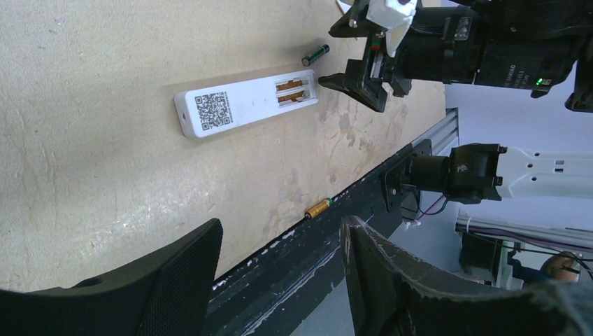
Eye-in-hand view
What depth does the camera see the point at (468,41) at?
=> 22.1 cm
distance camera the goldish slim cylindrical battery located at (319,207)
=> 35.9 cm
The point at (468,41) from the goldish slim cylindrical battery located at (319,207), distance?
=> 22.2 cm
